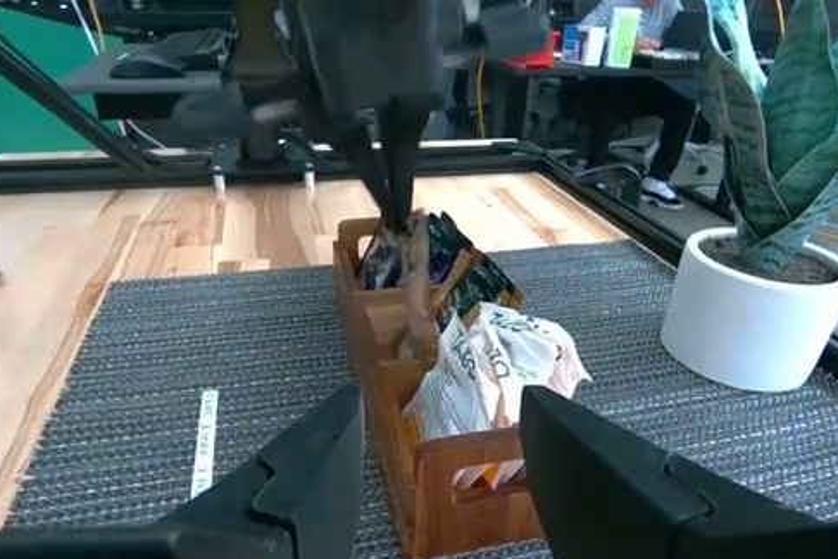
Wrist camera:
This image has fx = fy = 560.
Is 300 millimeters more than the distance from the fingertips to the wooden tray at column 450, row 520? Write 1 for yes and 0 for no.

1

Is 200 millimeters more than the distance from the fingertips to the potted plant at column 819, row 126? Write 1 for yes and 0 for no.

0

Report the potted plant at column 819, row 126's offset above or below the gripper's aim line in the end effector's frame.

45 millimeters up

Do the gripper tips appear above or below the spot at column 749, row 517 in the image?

above

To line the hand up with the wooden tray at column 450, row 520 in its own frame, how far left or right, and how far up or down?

12 millimeters right; 108 millimeters down

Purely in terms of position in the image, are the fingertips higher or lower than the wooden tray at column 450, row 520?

higher

